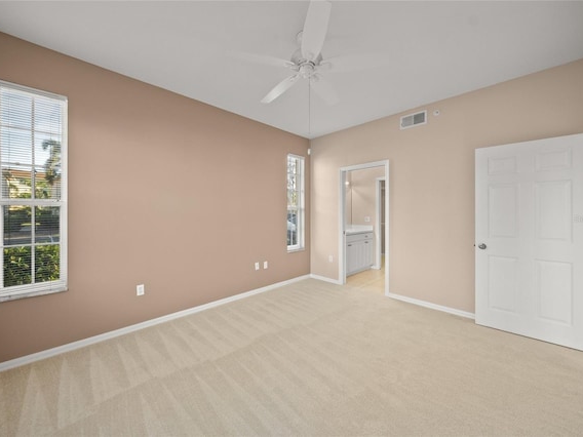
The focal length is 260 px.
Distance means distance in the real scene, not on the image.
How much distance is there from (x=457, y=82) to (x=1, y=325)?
5.23 metres

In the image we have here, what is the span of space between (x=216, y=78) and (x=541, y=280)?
4189 mm

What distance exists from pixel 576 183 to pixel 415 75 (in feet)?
6.30

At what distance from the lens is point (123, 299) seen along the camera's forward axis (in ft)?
9.35

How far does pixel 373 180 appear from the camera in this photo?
6.41 metres

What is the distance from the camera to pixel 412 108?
3.85 m

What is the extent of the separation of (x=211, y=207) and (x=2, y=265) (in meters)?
2.13

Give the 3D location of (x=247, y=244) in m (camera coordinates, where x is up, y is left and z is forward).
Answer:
(-0.43, 0.72, 4.18)

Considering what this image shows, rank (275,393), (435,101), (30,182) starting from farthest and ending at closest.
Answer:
(435,101) > (30,182) > (275,393)

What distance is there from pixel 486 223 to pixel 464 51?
1.88m

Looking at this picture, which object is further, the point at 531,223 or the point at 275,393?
the point at 531,223

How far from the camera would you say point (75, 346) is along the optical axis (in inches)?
98.2

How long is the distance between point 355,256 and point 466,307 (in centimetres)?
239

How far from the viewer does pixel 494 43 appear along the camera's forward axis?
2422 mm

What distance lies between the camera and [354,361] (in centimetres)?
238

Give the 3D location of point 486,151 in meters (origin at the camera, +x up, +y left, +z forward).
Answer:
(0.80, -2.30, 3.14)

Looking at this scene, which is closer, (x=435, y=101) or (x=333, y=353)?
(x=333, y=353)

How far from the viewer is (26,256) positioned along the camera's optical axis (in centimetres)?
227

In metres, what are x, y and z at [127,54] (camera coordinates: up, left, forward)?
(1.61, 1.62, 2.47)

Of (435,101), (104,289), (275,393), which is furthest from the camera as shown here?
(435,101)

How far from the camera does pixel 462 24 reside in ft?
7.13

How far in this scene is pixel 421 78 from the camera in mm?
3010

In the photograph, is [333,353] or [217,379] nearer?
[217,379]
